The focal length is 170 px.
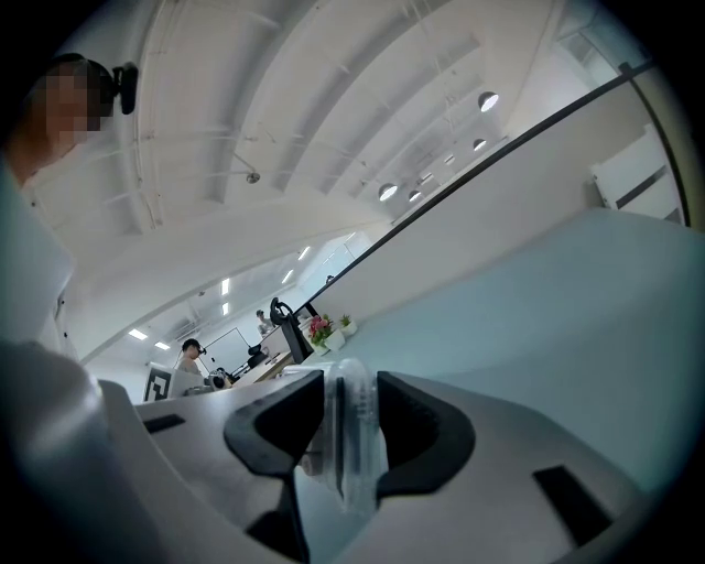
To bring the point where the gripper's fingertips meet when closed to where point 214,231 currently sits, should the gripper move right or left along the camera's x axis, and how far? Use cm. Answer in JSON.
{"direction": "left", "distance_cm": 226.9}

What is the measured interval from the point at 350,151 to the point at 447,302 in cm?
460.3

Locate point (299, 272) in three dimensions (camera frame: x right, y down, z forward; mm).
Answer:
(-1990, -532, 6005)

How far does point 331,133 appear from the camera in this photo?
266.6 centimetres

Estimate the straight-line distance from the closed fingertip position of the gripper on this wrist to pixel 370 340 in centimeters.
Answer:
45.0

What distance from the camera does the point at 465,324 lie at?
0.987 feet

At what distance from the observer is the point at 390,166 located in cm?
459.6

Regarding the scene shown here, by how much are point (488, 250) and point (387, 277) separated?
36.3cm

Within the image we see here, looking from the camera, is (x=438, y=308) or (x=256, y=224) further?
(x=256, y=224)

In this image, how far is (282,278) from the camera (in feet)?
18.782

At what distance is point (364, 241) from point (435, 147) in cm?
399.5

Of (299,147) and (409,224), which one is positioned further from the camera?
(299,147)

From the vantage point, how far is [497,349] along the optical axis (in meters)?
0.196

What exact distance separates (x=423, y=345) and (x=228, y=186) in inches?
135.41

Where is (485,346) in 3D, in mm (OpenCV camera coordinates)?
(216, 97, 219)

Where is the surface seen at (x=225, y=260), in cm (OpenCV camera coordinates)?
(-199.7, -41.6, 221.8)

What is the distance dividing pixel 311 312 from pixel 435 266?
77.7 cm

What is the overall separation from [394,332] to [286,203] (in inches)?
154.76

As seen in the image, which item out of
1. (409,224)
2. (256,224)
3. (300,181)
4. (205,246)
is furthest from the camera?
(300,181)

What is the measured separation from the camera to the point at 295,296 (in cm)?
585.6

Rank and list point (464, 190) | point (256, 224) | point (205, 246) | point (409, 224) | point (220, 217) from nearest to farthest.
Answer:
point (464, 190), point (409, 224), point (205, 246), point (220, 217), point (256, 224)

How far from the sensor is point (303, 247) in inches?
135.83

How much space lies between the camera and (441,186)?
467.5cm

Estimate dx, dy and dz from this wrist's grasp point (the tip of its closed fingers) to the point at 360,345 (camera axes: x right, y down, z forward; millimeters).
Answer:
(36, 148, 443)

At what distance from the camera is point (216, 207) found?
230.5 cm

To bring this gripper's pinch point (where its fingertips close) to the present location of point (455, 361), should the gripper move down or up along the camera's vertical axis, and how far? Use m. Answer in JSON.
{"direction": "down", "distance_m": 0.073}
